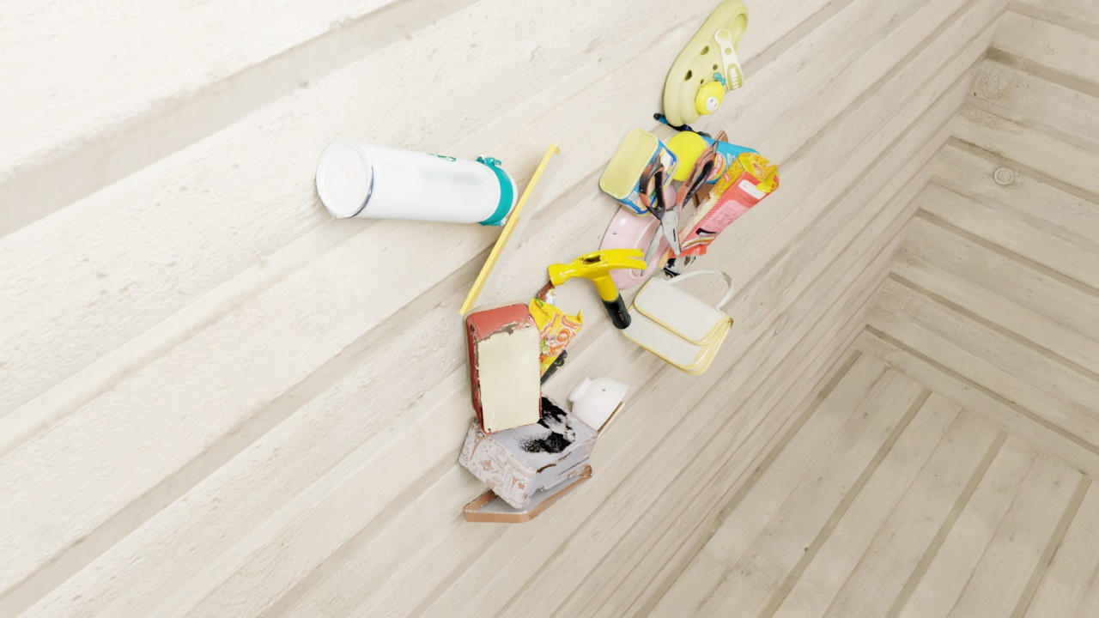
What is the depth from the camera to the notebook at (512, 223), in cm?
89.6
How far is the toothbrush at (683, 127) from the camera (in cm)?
115.3
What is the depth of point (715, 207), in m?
1.171
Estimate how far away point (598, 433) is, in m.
1.357
